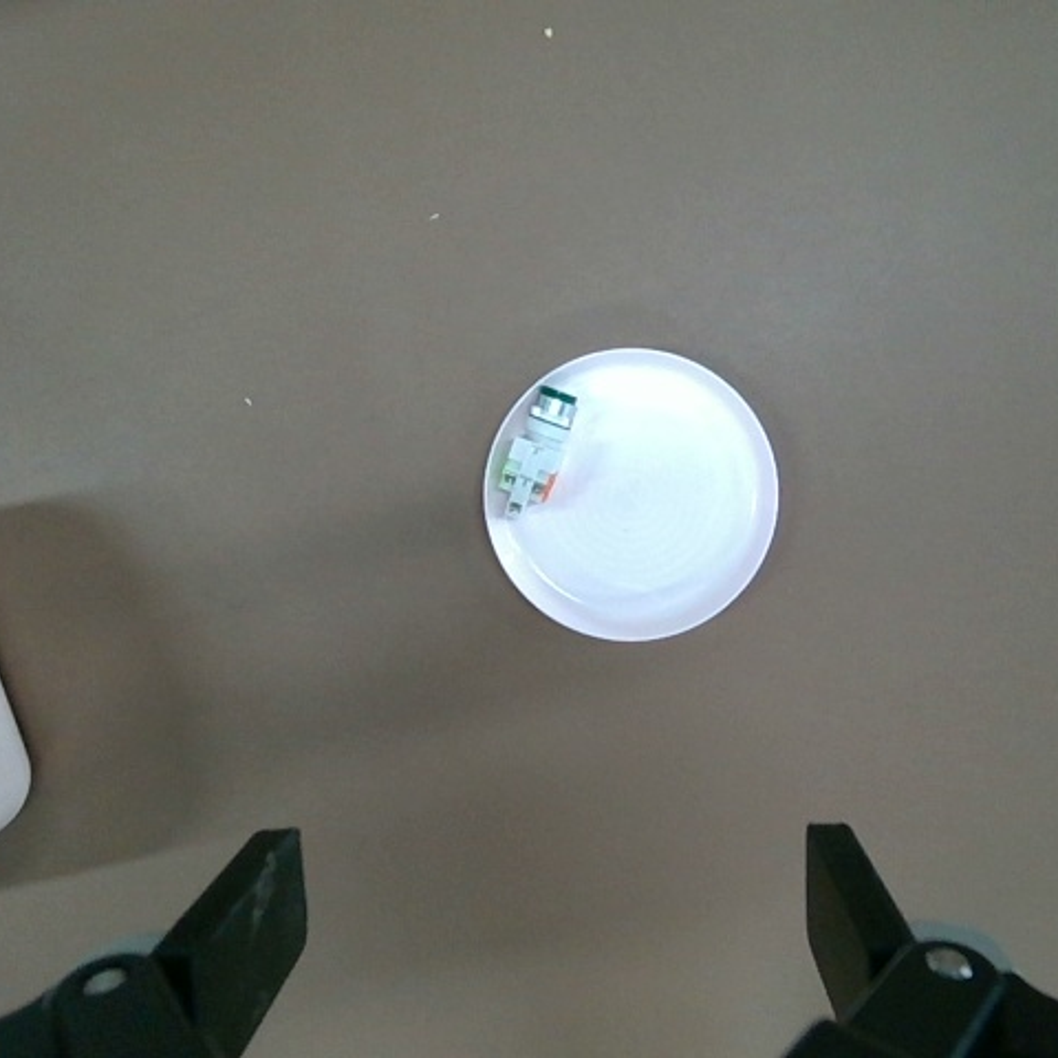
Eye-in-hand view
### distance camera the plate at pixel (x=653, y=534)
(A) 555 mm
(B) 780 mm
A

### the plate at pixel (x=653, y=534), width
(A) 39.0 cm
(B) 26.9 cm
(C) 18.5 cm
C

